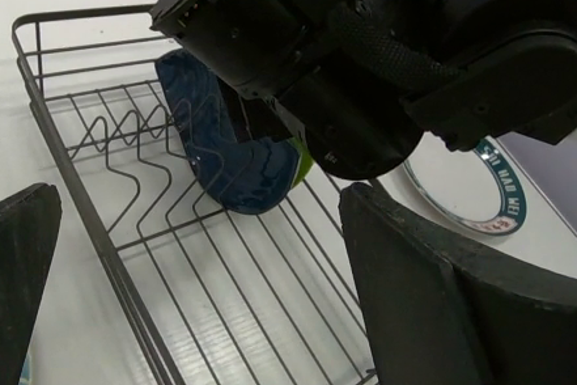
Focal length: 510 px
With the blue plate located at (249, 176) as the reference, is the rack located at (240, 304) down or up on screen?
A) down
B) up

A

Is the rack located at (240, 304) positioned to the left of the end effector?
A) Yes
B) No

B

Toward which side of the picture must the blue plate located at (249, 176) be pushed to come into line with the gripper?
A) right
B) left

B

